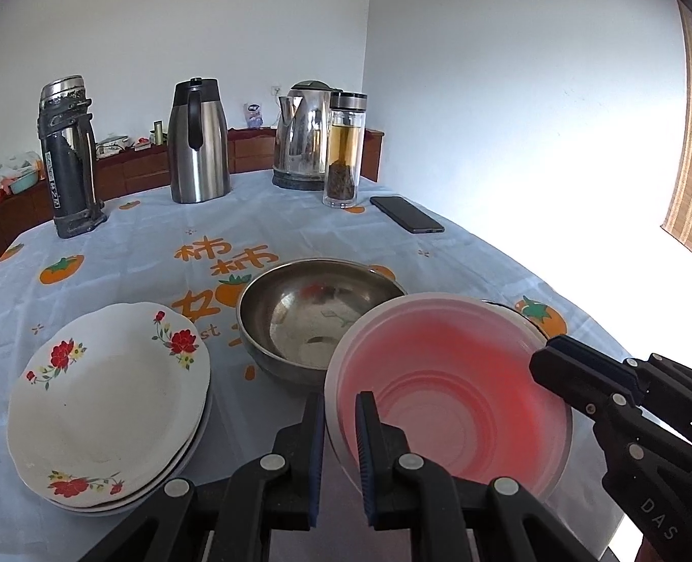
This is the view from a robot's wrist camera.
What depth does the camera see pixel <542, 311> at?
about 35.1 cm
Pixel <218, 311> or the steel bowl @ <313, 316>: which one is farther away from the camera?
pixel <218, 311>
Locate a phone and estimate the distance from the camera (centimetres).
<407, 214>, 55.5 cm
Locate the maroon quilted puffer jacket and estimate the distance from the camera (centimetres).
I can't see the maroon quilted puffer jacket here.
How far would I have to move to get from pixel <291, 110> to pixel <401, 375> in a straight line?
about 60.4 cm
From this vantage point, how far off is the steel carafe @ <199, 143>?
about 48.3 cm
